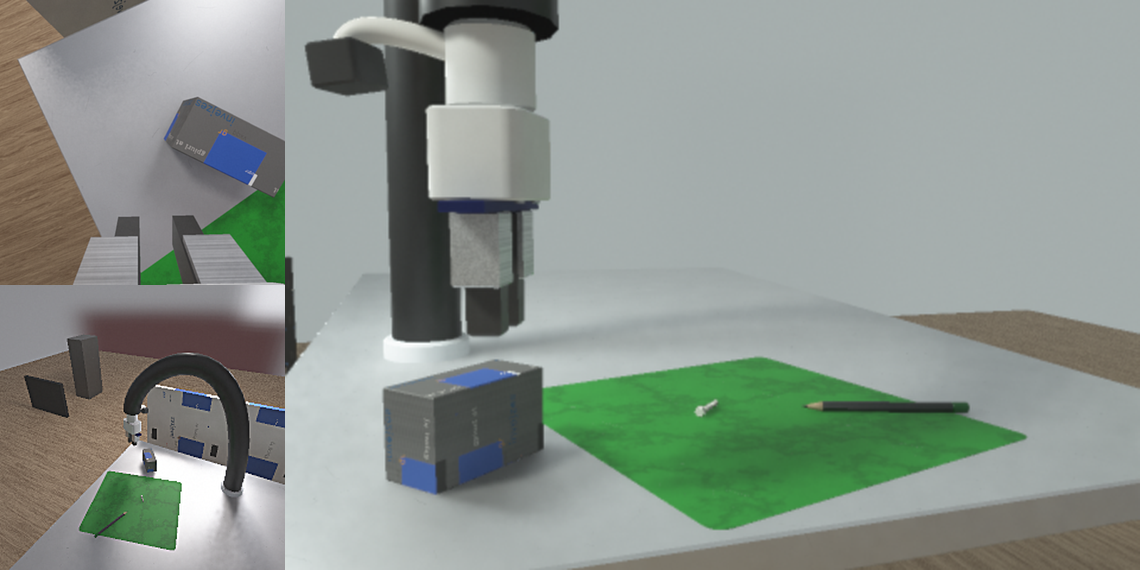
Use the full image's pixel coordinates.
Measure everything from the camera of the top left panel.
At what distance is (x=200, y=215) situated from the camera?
0.25 meters

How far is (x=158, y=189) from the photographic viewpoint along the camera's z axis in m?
0.25

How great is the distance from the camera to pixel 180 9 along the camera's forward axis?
0.22 m

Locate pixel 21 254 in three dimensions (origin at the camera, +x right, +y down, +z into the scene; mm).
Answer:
(-624, 578, 1099)

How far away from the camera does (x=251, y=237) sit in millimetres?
255

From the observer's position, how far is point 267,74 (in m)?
0.23

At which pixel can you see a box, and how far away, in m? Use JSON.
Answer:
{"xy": [231, 145], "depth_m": 0.178}

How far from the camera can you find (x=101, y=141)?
0.24m

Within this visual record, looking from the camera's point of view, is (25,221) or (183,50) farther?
(25,221)

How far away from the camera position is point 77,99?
23.1cm

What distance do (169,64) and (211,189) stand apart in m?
0.14

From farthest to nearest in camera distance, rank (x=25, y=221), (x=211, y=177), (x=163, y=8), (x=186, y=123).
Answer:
(x=25, y=221) → (x=211, y=177) → (x=163, y=8) → (x=186, y=123)

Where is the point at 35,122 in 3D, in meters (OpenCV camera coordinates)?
(-0.503, -0.093, 1.006)

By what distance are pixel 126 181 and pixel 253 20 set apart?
0.21 metres

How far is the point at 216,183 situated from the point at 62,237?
1065 millimetres

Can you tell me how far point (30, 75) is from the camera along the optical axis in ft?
0.75

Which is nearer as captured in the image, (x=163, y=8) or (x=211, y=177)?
(x=163, y=8)

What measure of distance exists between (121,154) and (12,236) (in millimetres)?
1151
